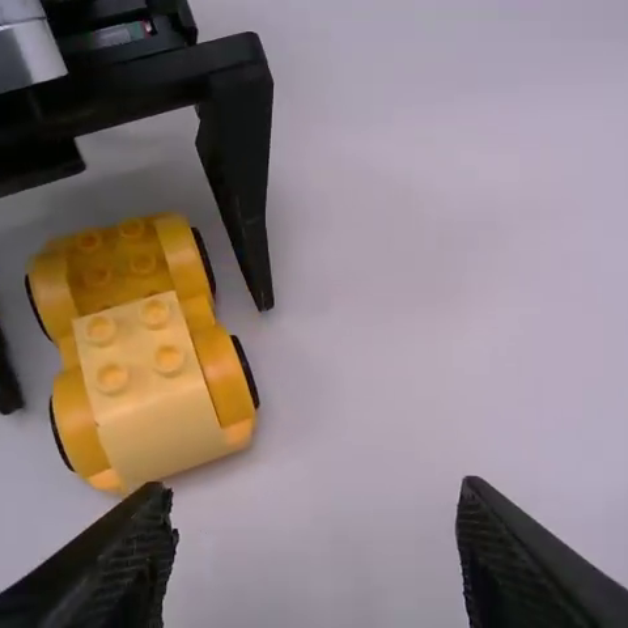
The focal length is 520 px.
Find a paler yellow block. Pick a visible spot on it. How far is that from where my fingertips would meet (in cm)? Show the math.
Where the fingertips would meet: at (315, 508), depth ~ 9.5 cm
Paler yellow block: at (155, 398), depth ~ 14.7 cm
Forward = object depth - fingertip depth = 14.7 - 9.5 = 5.2 cm
Right of the fingertips ~ -4.6 cm
Down from the fingertips ~ -1.2 cm
Total distance = sqrt(forward**2 + right**2 + down**2) = sqrt(5.2**2 + (-4.6)**2 + (-1.2)**2) = 7.0 cm
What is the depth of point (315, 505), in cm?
16.9
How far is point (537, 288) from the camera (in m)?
0.216
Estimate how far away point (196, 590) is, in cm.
15.6
